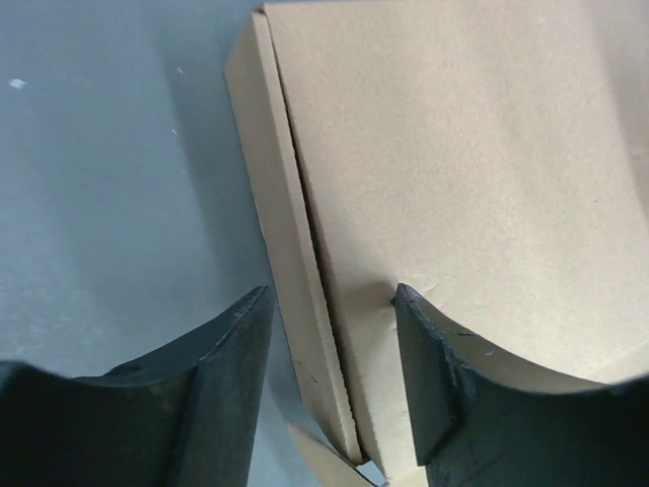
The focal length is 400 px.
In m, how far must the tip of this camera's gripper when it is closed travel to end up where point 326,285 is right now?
0.004

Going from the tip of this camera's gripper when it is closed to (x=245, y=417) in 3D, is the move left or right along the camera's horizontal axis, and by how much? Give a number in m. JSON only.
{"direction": "left", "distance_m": 0.025}

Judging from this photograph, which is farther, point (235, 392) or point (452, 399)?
point (235, 392)

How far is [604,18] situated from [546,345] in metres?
0.169

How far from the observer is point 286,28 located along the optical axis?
0.138 m

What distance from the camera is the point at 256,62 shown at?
0.464ft

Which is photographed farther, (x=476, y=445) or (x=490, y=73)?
(x=490, y=73)

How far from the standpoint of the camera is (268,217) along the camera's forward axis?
0.592ft

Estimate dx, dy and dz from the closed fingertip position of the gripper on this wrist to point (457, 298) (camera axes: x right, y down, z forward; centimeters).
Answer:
(5.1, 0.3, 1.2)

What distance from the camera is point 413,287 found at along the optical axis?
154mm

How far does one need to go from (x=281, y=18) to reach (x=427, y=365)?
0.403 feet

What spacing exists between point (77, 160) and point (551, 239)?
21.4 cm

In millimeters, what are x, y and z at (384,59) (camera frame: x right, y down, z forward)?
(21, -71, 152)

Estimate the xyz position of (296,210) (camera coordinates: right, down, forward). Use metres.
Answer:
(-0.012, -0.012, 0.143)

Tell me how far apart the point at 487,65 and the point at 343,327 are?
0.128 meters

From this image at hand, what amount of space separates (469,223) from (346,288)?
0.061 m

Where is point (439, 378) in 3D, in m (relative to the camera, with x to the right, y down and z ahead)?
(0.025, 0.030, 0.089)

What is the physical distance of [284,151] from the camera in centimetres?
14.0

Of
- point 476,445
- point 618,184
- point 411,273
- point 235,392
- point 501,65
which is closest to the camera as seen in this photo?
point 476,445

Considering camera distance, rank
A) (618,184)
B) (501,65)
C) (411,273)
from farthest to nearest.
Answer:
(618,184)
(501,65)
(411,273)

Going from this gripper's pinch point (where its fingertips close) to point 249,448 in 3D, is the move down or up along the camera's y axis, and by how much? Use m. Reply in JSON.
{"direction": "down", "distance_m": 0.042}

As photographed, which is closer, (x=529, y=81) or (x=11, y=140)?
(x=11, y=140)

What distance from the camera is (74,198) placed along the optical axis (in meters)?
0.168

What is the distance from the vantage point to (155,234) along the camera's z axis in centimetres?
18.3

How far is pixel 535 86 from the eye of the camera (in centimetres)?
18.3

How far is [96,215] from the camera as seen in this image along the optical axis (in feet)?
0.565

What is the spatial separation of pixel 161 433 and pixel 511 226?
16.0cm
